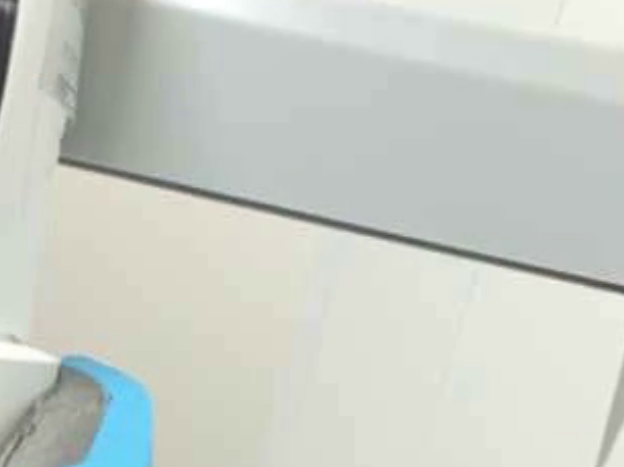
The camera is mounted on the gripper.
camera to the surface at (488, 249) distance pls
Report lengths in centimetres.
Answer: Around 19.7 cm
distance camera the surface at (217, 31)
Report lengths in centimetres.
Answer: Around 20.0 cm
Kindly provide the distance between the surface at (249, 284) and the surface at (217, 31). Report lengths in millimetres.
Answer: Around 762 mm
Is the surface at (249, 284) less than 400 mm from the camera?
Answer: No
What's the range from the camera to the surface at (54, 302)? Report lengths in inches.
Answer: Around 38.6 in
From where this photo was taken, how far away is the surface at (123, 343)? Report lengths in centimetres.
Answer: Around 97.6 cm
